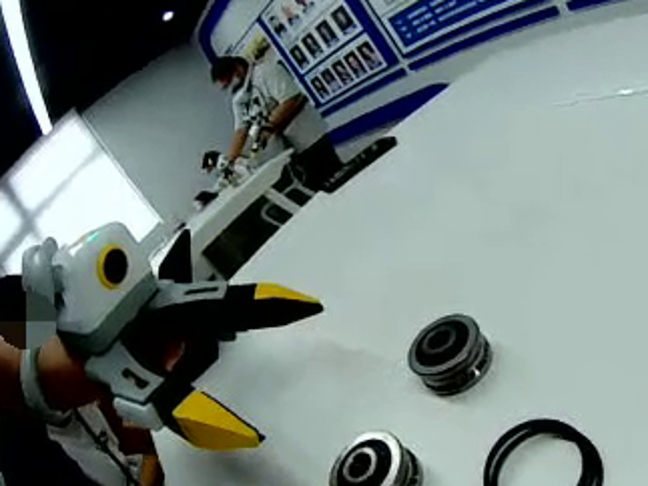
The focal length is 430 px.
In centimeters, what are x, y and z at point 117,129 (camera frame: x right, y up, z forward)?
(-242.3, 134.0, 434.8)

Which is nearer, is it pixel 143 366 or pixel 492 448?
pixel 492 448

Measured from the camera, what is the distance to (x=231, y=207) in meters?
2.153

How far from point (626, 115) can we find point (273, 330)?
1.333ft

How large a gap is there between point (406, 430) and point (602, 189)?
0.700ft

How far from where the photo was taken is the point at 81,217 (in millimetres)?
4123

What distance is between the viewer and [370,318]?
0.309 meters

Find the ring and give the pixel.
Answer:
(546,472)

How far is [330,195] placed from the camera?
0.709 metres

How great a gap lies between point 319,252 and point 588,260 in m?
0.336

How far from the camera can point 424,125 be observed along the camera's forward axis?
738 mm

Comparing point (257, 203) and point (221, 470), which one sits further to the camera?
point (257, 203)

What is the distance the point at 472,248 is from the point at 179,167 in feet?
15.488

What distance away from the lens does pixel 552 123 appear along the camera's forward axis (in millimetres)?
407

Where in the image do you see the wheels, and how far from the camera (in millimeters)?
(376, 476), 161 millimeters

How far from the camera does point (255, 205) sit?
2.325 m

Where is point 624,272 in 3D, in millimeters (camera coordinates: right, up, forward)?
(155, -11, 180)

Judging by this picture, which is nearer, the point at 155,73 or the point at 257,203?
the point at 257,203

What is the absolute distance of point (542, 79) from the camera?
58.1 centimetres
